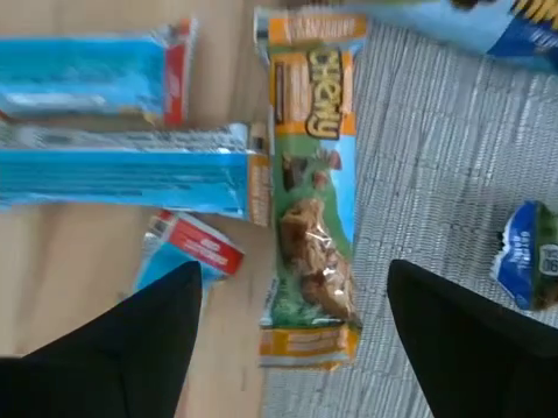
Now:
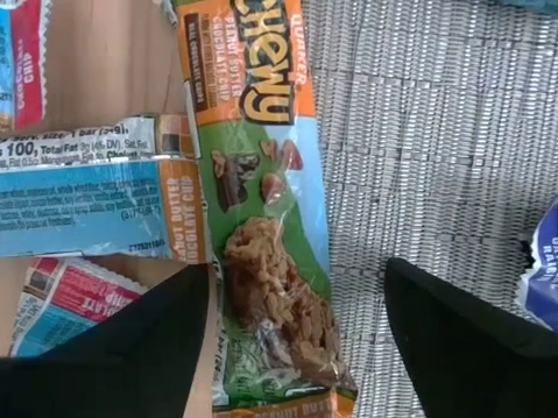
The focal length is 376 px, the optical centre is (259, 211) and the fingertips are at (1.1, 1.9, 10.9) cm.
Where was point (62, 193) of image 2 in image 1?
[186, 169]
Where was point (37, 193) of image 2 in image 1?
[170, 166]
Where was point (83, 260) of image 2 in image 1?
[189, 215]
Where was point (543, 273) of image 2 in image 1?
[511, 255]
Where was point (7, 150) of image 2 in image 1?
[155, 138]
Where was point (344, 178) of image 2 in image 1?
[374, 176]
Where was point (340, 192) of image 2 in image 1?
[371, 185]
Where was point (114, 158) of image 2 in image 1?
[221, 150]
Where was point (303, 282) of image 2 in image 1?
[333, 246]
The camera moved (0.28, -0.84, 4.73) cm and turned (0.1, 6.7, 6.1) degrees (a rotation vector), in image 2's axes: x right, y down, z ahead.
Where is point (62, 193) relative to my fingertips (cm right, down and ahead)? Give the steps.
Same point in image 1: (186, 169)
Lens distortion: small
Without the rotation = (186, 169) rotated by (-0.1, -6.7, -6.1) degrees = (135, 179)
Shift in x = 135 - 62 = 73 px
Pixels from centre = 135 - 259 = -124 px
Depth = (focal length × move right - pixels from centre × move ahead) / shift = (376 × 0.28 - (-124) × 4.73) / 73 = (105.28 - (-586.52)) / 73 = 691.8 / 73 = 9.5 cm
Right of the camera = (x - centre x) × depth / focal length = (62 - 259) × 9.5 / 376 = -5.0 cm
Down from the camera = (y - centre y) × depth / focal length = (193 - 211) × 9.5 / 376 = -0.5 cm
From the fingertips = (right, down, depth) - fingertips = (-5.0, -0.5, 9.5) - (1.1, 1.9, 10.9) = (-6.1, -2.4, -1.4) cm
Would the fingertips close on that exact spot? no
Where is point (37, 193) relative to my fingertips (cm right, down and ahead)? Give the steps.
Same point in image 1: (170, 166)
Lens distortion: small
Without the rotation = (170, 166) rotated by (-0.1, -6.7, -6.1) degrees = (118, 177)
Shift in x = 118 - 37 = 81 px
Pixels from centre = 118 - 259 = -141 px
Depth = (focal length × move right - pixels from centre × move ahead) / shift = (376 × 0.28 - (-141) × 4.73) / 81 = (105.28 - (-666.93)) / 81 = 772.21 / 81 = 9.5 cm
Right of the camera = (x - centre x) × depth / focal length = (37 - 259) × 9.5 / 376 = -5.6 cm
Down from the camera = (y - centre y) × depth / focal length = (193 - 211) × 9.5 / 376 = -0.5 cm
From the fingertips = (right, down, depth) - fingertips = (-5.6, -0.5, 9.5) - (1.1, 1.9, 10.9) = (-6.7, -2.4, -1.4) cm
Would the fingertips close on that exact spot? no
